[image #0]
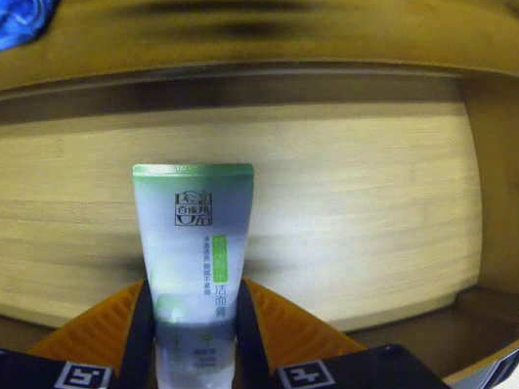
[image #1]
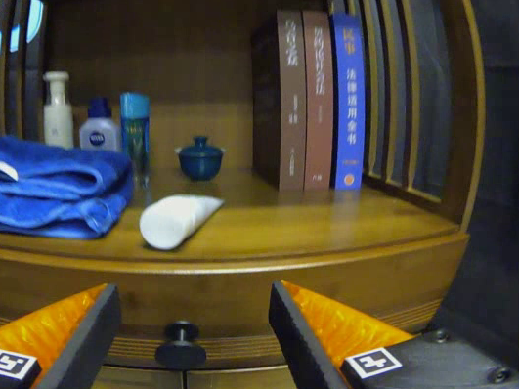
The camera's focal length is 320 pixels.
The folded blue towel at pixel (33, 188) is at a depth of 23 cm.
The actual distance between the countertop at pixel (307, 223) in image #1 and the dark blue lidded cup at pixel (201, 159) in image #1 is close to 20 cm.
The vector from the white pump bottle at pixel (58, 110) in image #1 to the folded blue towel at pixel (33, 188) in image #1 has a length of 21 cm.
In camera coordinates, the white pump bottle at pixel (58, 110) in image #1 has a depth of 37 cm.
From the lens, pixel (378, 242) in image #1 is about 26 cm away.
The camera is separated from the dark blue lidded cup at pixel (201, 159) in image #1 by 44 cm.
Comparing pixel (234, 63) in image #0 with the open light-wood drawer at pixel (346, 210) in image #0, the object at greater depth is the open light-wood drawer at pixel (346, 210) in image #0.
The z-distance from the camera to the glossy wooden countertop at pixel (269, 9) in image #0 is 12 cm.
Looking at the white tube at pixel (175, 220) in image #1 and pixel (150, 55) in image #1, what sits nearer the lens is the white tube at pixel (175, 220) in image #1.
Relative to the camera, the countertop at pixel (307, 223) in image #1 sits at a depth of 31 cm.
